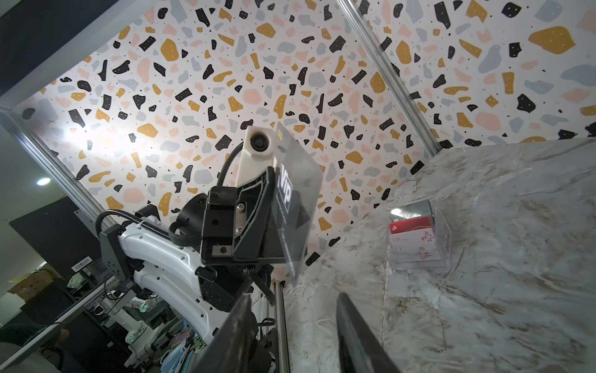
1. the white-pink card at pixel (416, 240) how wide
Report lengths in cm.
7.7
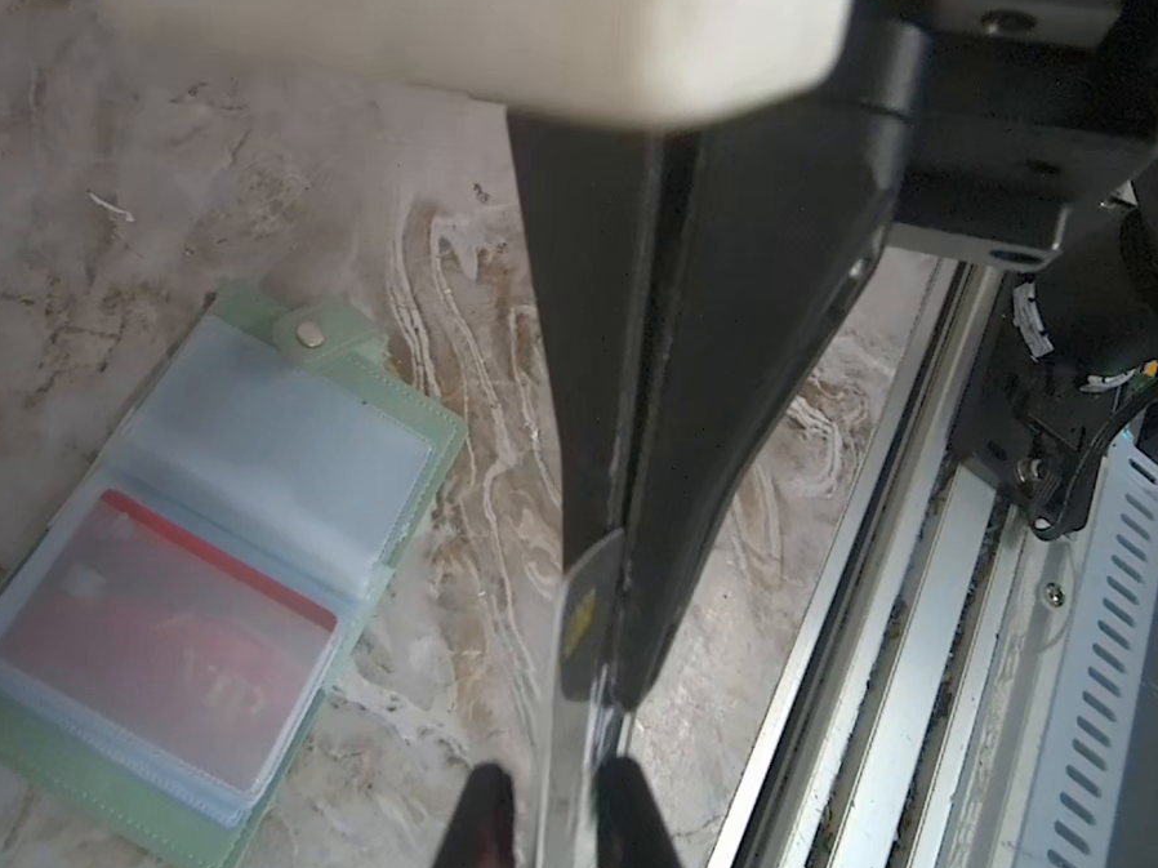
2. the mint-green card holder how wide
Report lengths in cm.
10.1
